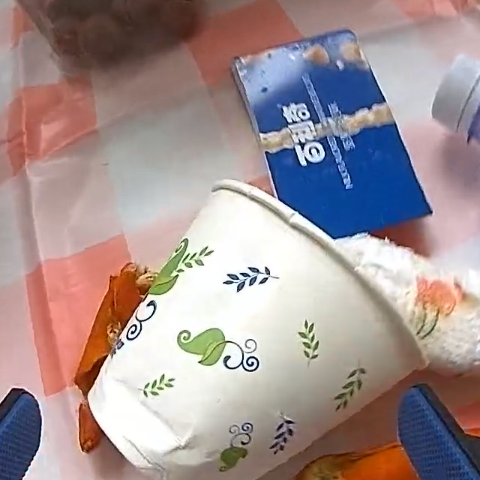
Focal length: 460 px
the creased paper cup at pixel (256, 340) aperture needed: 3in
